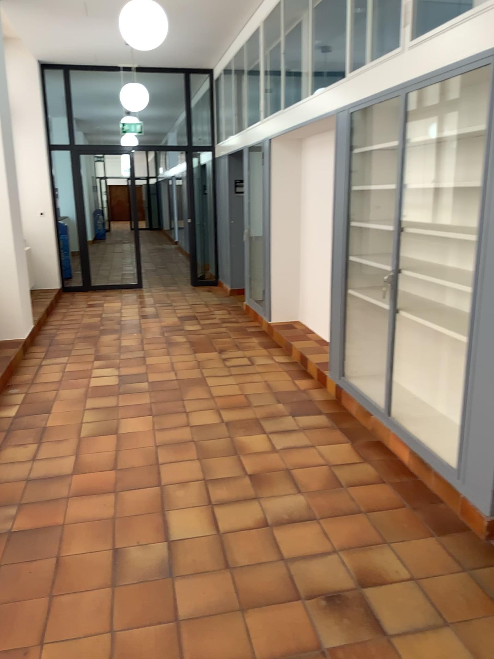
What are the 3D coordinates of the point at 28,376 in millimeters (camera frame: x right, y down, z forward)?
(-1943, 478, 4867)

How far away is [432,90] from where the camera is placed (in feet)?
11.1

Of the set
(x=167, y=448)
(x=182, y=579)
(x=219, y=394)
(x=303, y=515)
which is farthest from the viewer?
(x=219, y=394)

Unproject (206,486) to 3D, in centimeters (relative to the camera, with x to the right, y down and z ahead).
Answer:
(-22, 92, 305)

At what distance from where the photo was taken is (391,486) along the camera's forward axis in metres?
3.03

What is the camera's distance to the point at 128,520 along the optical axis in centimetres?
273

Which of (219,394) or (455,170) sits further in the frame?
(219,394)

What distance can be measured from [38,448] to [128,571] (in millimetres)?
1465

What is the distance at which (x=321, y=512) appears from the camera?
2789 millimetres

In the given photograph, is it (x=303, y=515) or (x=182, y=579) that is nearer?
(x=182, y=579)

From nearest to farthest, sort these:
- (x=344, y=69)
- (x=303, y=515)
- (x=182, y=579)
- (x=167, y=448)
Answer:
1. (x=182, y=579)
2. (x=303, y=515)
3. (x=167, y=448)
4. (x=344, y=69)

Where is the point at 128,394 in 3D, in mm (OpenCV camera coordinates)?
(-954, 582, 4434)

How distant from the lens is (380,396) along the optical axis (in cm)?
409

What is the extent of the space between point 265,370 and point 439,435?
202cm

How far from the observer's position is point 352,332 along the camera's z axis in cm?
436

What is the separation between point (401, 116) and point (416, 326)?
4.43 feet

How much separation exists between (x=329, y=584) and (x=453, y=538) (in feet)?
2.30

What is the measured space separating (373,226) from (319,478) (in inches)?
74.3

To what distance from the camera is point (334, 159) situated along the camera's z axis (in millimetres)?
3971

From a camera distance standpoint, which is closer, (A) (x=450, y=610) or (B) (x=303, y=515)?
(A) (x=450, y=610)

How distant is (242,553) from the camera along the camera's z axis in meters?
2.47

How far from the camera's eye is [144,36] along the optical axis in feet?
13.8

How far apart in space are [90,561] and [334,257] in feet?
8.63
